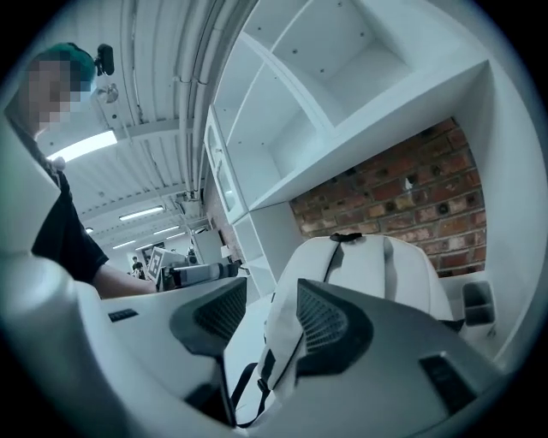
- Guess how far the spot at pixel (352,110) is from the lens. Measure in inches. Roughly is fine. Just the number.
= 12
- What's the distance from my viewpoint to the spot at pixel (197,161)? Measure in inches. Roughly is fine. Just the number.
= 72
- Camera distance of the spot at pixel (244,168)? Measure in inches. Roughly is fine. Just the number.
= 22
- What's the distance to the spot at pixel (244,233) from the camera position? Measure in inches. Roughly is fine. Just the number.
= 30
